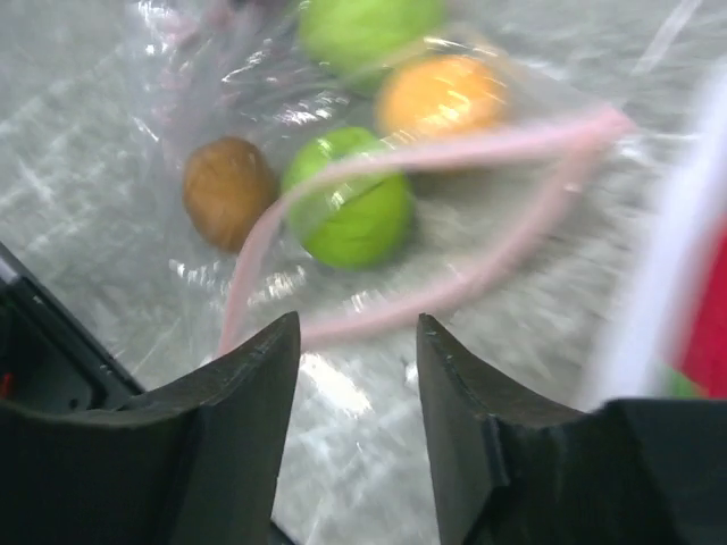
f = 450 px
tool tip to the smaller green ball at (367, 229), distance please
Use m. Digits only.
Answer: 0.089
